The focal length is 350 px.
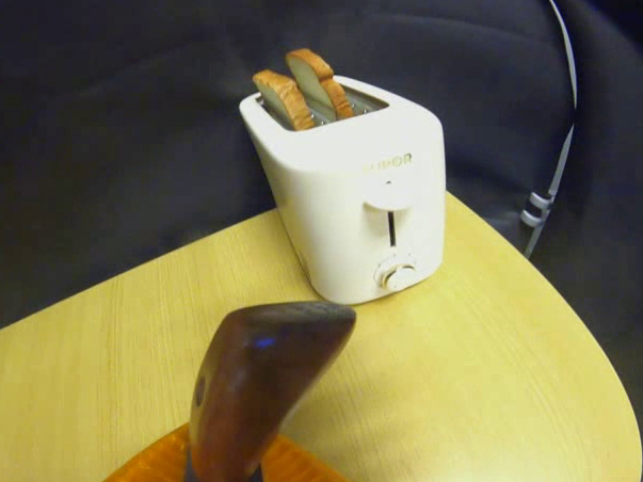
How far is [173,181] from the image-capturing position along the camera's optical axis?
33.9 centimetres

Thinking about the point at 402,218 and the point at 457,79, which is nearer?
the point at 402,218

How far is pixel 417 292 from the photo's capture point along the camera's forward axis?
12.27 inches

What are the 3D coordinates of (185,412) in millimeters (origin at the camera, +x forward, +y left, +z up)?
(242, 108, -166)

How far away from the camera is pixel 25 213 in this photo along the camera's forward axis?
9.91 inches

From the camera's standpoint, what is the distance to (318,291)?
1.010 ft

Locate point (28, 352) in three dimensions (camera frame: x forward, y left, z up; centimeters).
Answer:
(30.5, 37.4, -16.2)

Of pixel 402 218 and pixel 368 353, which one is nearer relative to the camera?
pixel 402 218

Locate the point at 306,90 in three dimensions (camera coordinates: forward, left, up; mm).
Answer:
(299, 3, 161)

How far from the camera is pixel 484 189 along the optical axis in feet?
1.625

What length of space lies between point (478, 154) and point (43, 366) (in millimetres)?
662

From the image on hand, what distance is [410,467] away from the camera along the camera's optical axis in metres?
0.190

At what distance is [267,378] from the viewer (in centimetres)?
6.3

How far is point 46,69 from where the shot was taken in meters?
0.178

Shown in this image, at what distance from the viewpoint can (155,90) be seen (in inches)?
10.10

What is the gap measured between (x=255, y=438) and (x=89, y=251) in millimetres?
373

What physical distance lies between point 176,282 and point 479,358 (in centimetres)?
33.1

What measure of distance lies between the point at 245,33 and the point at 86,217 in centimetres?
27.2

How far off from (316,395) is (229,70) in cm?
33.2

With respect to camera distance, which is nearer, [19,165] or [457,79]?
[19,165]

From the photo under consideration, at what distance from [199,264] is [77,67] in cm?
28.1
